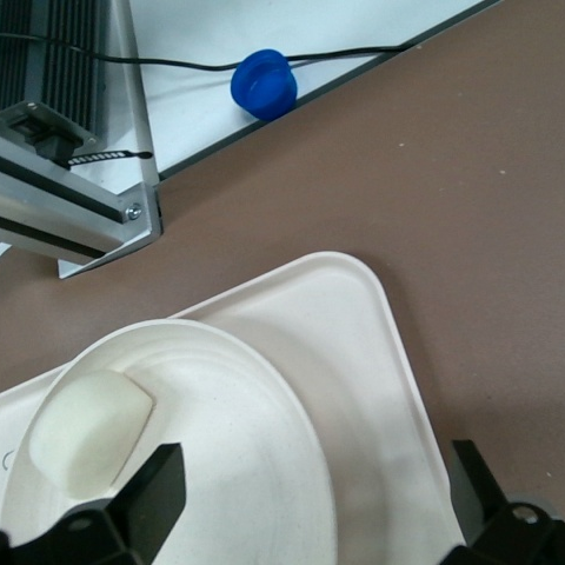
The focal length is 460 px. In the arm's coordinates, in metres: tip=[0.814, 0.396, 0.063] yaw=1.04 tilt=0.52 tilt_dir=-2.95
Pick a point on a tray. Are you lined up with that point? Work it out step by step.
Tray: at (314, 314)
Going straight down, the gripper lands at: (367, 439)
Gap right in the image ≈ -0.026 m
Gap up in the image ≈ 0.062 m
Image right, in the arm's axes = (cos(yaw), sin(yaw)) = (cos(1.04), sin(1.04)) = (0.506, 0.862)
Image up, in the arm's axes = (-sin(yaw), cos(yaw)) = (-0.862, 0.506)
Move = gap right × image right + gap up × image up = -0.026 × (0.506, 0.862) + 0.062 × (-0.862, 0.506) = (-0.067, 0.009) m
Goal = tip + move = (0.814, 0.396) + (-0.067, 0.009) = (0.747, 0.405) m
Distance to move = √((-0.067)² + 0.009²) = 0.068 m
Lined up (within 0.02 m)? 0.068 ≥ 0.02, so no
